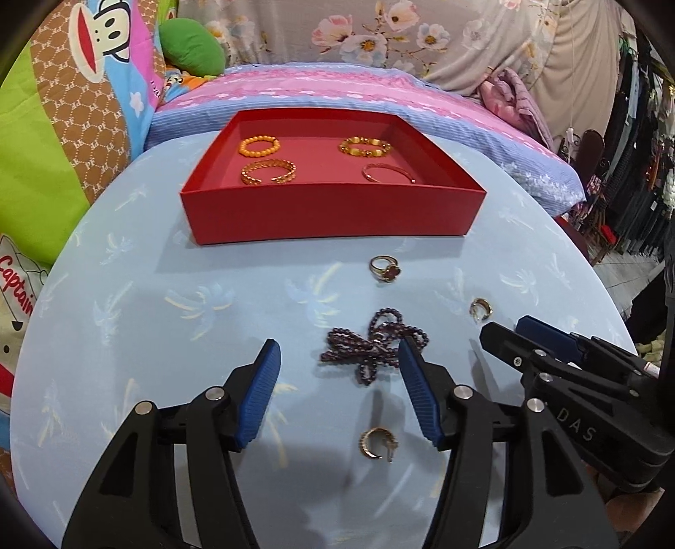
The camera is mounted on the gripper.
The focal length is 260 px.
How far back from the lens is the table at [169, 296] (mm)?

About 153mm.

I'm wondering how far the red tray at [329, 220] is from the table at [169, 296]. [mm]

About 128mm.

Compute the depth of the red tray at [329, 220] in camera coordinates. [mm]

About 187mm.

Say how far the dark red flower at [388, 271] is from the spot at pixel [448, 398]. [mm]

About 112mm.

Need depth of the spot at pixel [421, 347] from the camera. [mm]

About 146mm.

